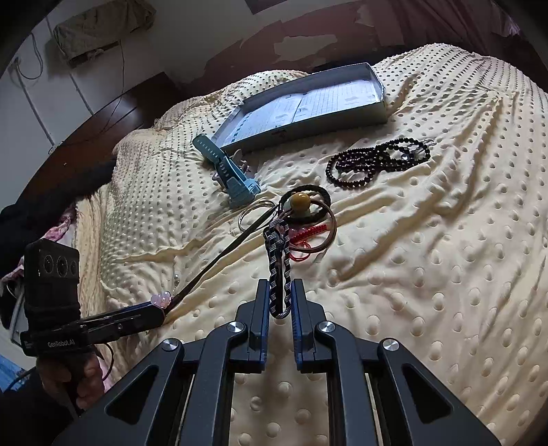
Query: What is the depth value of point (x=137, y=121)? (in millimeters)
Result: Close to 1106 mm.
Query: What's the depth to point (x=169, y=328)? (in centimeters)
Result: About 15.5 cm from the camera.
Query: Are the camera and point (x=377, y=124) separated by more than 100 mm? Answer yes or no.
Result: yes
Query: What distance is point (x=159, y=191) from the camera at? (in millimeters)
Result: 360 mm, roughly.
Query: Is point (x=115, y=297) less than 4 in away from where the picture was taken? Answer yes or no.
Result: no
